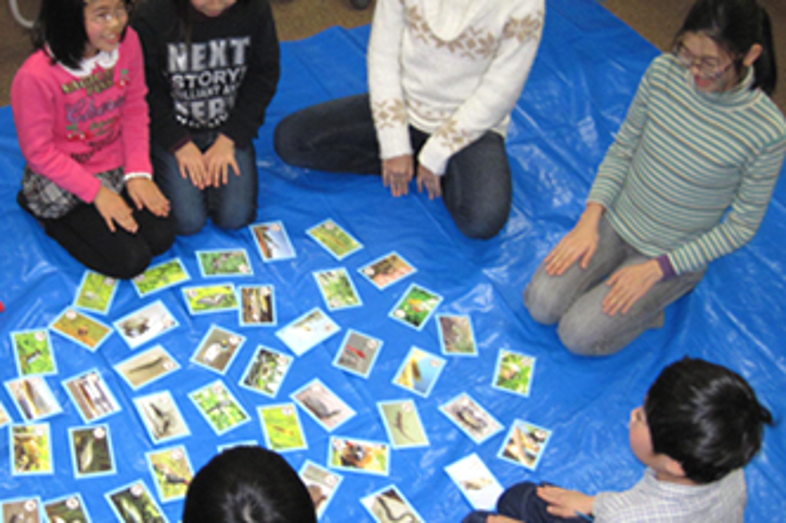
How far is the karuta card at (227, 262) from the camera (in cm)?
283.8
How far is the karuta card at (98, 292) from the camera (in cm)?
271.1
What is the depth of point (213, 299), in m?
2.73
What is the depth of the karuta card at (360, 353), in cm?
261.8
